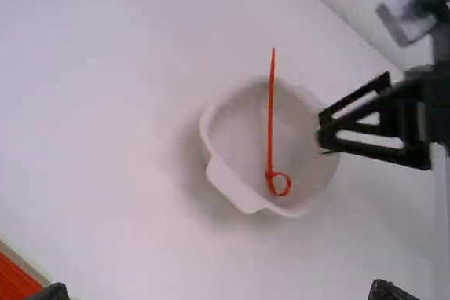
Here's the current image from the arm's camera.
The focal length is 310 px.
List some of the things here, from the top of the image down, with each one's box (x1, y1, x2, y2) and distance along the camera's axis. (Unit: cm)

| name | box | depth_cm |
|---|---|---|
| red plastic stick | [265, 48, 292, 196] | 34.9 |
| white bowl | [199, 78, 339, 218] | 36.4 |

